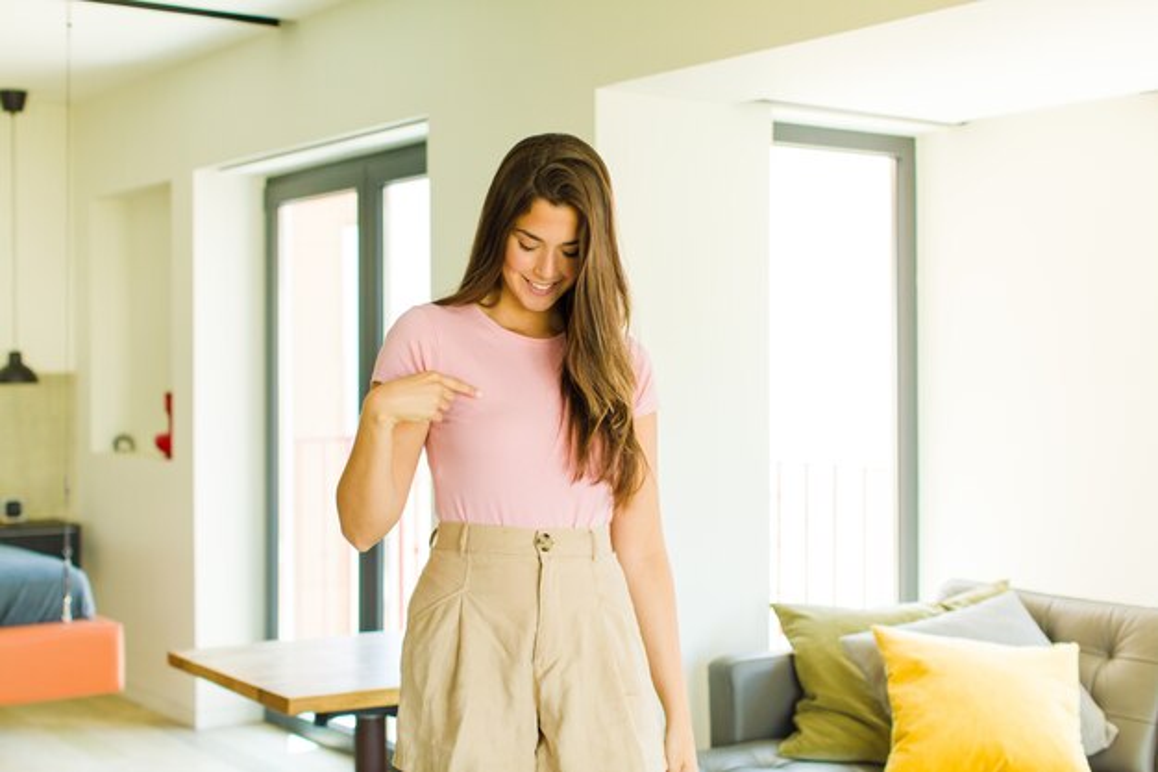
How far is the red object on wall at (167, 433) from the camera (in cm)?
624.6
